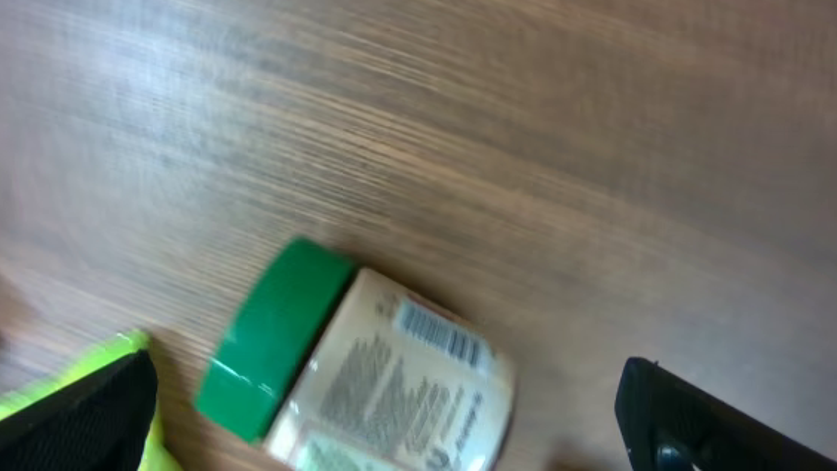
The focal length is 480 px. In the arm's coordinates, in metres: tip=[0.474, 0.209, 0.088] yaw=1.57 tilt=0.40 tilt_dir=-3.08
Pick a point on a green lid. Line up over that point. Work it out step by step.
Green lid: pixel (260, 358)
Spot straight below the gripper: (389, 318)
Offset right in the image ~ -0.034 m
Offset up in the image ~ -0.009 m
Image right, in the arm's axes = (cos(yaw), sin(yaw)) = (cos(1.57), sin(1.57)) = (0.001, 1.000)
Image up, in the arm's axes = (-sin(yaw), cos(yaw)) = (-1.000, 0.001)
Move = offset right * image right + offset up * image up = -0.034 * (0.001, 1.000) + (-0.009) * (-1.000, 0.001) = (0.009, -0.034) m
Goal = tip + move = (0.474, 0.209) + (0.009, -0.034) = (0.483, 0.175) m
Distance to move = sqrt(0.009**2 + (-0.034)**2) = 0.035 m
Lined up already (within 0.02 m)? 0.035 >= 0.02, so no
